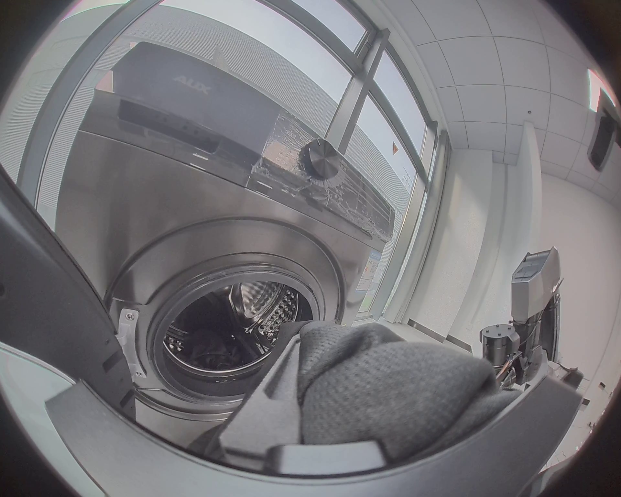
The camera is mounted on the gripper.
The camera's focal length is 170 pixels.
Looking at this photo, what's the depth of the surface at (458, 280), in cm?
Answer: 174.3
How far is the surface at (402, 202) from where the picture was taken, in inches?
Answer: 72.0
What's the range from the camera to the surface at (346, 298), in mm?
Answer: 377
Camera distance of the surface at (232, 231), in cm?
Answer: 19.3
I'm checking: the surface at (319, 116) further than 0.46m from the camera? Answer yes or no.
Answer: yes
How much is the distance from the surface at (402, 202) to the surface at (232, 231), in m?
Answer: 2.099
